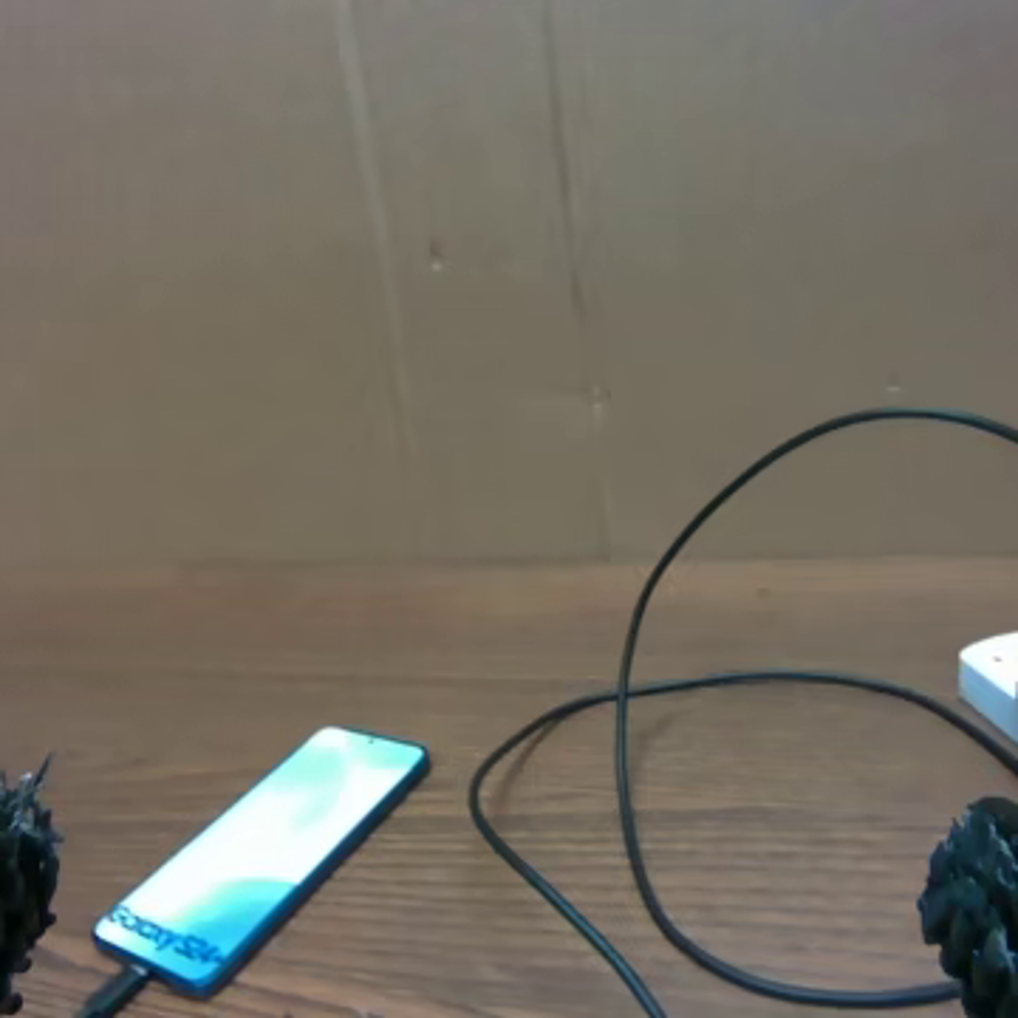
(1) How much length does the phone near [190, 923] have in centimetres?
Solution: 15.4
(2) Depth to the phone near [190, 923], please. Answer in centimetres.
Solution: 37.9
